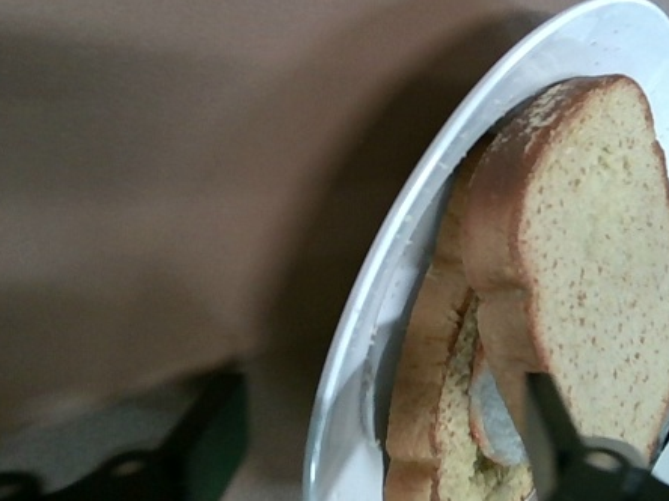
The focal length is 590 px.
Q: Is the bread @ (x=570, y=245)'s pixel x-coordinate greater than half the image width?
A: Yes.
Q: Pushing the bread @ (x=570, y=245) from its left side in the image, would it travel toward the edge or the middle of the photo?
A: The edge.
